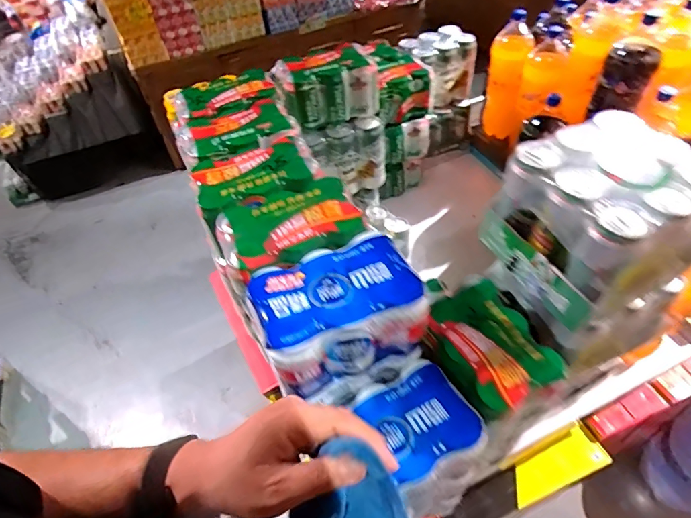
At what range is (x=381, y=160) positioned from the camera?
3.360ft

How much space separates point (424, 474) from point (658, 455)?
1.459 m

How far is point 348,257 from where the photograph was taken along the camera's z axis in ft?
1.803

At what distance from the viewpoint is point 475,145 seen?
4.772 feet

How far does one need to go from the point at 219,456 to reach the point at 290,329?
0.515 feet

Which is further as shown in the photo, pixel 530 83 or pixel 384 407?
pixel 530 83

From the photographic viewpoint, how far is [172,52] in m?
2.477

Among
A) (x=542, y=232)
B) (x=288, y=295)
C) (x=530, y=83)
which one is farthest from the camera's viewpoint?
(x=530, y=83)

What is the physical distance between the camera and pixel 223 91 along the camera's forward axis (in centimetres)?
88.1

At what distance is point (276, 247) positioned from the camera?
571 mm

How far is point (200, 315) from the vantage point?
2.127m

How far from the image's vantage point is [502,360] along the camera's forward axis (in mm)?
563

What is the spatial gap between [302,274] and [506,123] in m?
1.090

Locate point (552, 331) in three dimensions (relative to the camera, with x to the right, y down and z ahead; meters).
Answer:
(0.305, 0.106, 0.647)

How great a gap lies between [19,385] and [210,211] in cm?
192.3

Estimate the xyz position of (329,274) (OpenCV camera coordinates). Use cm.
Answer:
(-1.9, 1.8, 52.5)

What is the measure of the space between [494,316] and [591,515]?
4.377 ft

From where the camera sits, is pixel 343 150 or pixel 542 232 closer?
pixel 542 232

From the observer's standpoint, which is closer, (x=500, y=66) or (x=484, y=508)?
(x=484, y=508)

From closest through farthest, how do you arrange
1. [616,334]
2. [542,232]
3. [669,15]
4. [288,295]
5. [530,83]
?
[288,295] → [542,232] → [616,334] → [669,15] → [530,83]

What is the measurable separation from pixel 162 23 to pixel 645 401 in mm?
2615

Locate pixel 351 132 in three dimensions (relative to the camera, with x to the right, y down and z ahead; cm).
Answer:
(1.3, -28.4, 98.4)

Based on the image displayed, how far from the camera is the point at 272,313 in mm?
492
